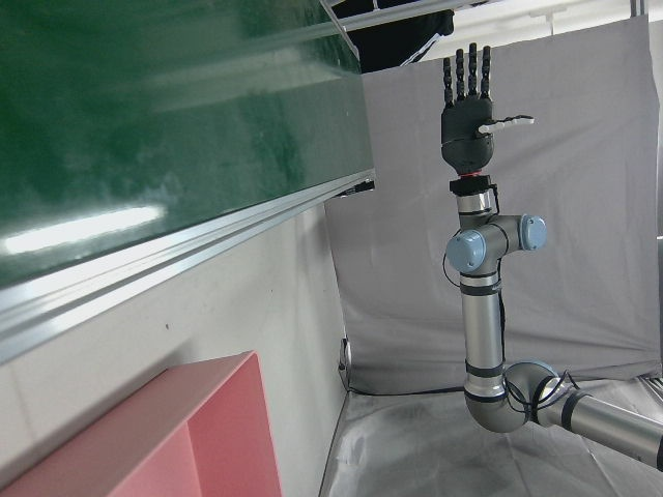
**I'd like the distance from the camera to the surface at (521, 175). Answer in a sentence.**
The surface at (521, 175) has a depth from the camera of 135.0 cm.

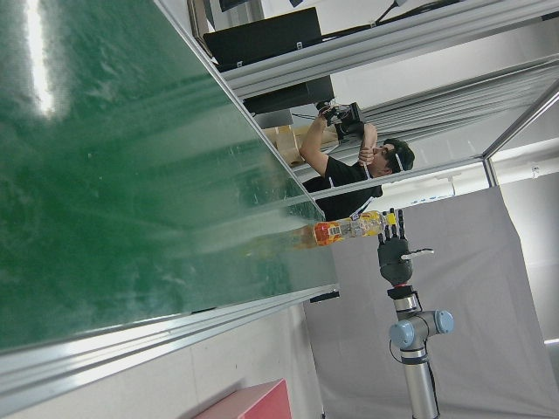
**I'd like the distance from the camera to the surface at (16, 291). Answer in a sentence.**
The surface at (16, 291) has a depth from the camera of 13.7 cm.

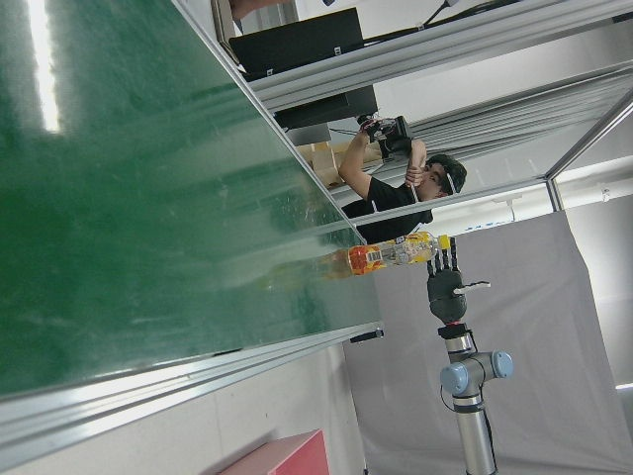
**I'd like the distance from the camera to the surface at (389, 342). Answer in a sentence.**
The surface at (389, 342) has a depth from the camera of 172.3 cm.

